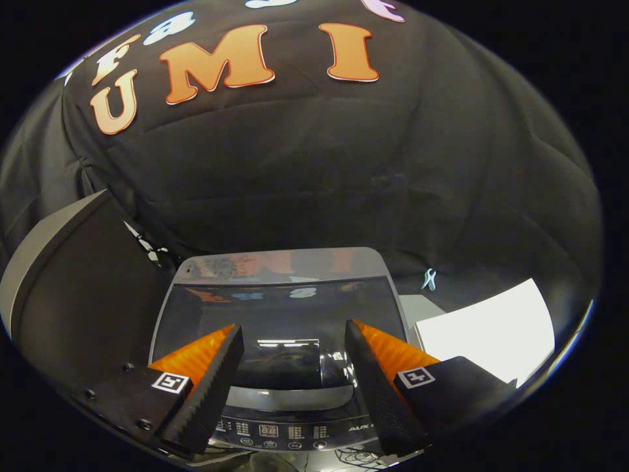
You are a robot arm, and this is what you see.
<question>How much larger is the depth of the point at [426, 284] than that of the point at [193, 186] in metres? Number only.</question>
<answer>0.336</answer>
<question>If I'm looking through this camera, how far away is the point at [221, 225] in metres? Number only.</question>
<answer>0.884</answer>
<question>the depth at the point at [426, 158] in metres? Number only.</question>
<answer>0.664</answer>
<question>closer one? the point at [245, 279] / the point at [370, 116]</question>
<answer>point at [245, 279]</answer>
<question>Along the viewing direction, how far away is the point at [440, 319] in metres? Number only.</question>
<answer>0.336</answer>
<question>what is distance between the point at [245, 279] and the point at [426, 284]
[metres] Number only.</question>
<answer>1.088</answer>
